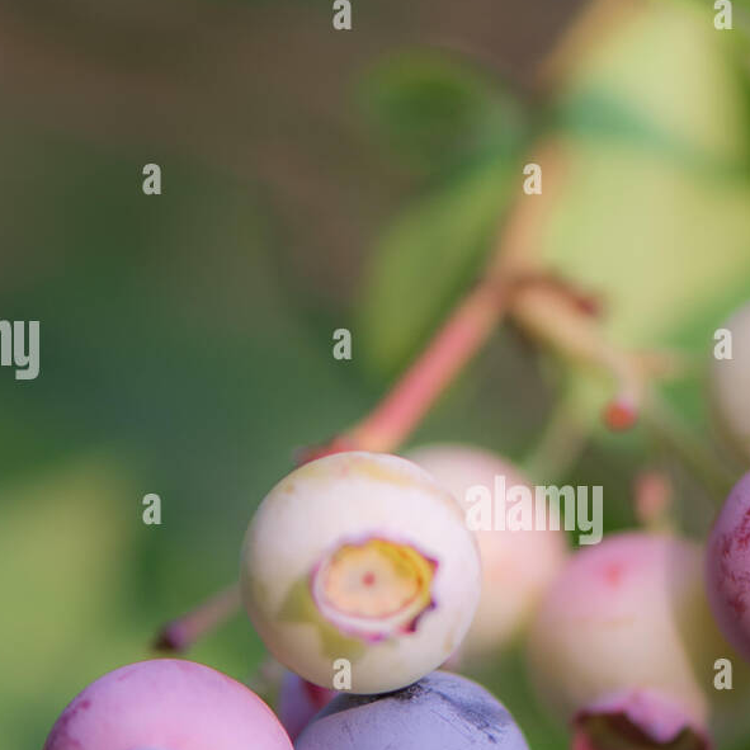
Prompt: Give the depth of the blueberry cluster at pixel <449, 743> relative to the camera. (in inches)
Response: 4.3

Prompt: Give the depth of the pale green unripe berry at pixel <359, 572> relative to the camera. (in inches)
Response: 4.3

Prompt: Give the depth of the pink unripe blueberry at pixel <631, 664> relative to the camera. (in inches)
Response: 4.8

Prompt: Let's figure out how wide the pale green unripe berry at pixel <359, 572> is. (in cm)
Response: 1.2

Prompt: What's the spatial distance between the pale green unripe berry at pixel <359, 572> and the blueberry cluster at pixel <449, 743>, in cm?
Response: 0.9

